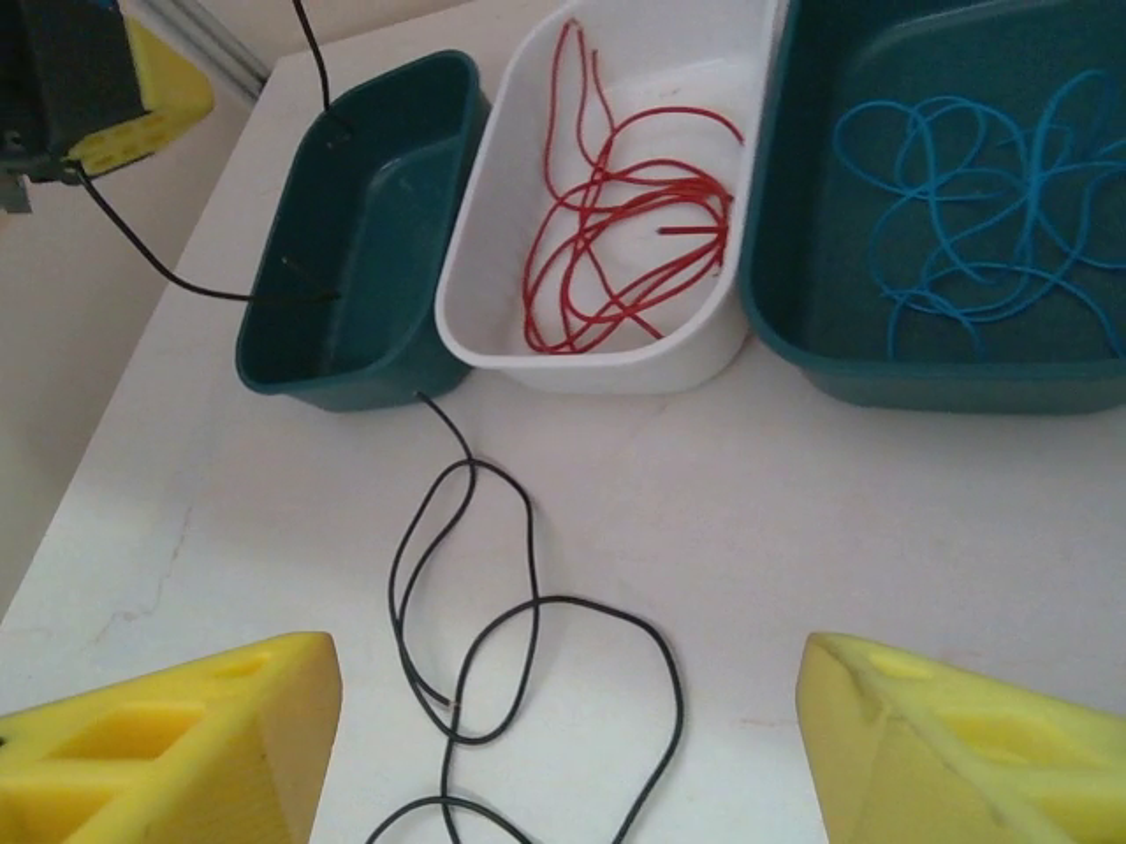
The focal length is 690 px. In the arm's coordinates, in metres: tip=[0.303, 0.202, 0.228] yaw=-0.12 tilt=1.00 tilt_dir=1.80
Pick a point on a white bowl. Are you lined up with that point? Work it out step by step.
White bowl: at (665, 51)
Where the gripper would land, going straight down: (827, 722)
Error right in the picture ≈ -0.034 m
Error up in the picture ≈ 0.375 m
Picture right, in the arm's axes = (cos(yaw), sin(yaw)) = (cos(-0.12), sin(-0.12)) = (0.993, -0.120)
Picture up, in the arm's axes = (-sin(yaw), cos(yaw)) = (0.120, 0.993)
Move = error right × picture right + error up × picture up = -0.034 × (0.993, -0.120) + 0.375 × (0.120, 0.993) = (0.011, 0.376) m
Goal = tip + move = (0.303, 0.202) + (0.011, 0.376) = (0.314, 0.578) m
Length of the move = √(0.011² + 0.376²) = 0.376 m
Lined up (within 0.02 m)? 0.376 ≥ 0.02, so no
